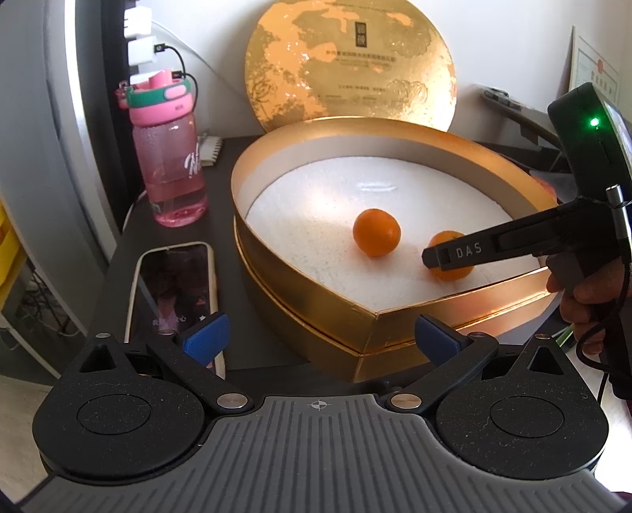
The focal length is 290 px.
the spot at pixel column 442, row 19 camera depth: 43.1 centimetres
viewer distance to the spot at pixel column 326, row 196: 34.8 centimetres
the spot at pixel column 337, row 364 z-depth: 18.9 centimetres
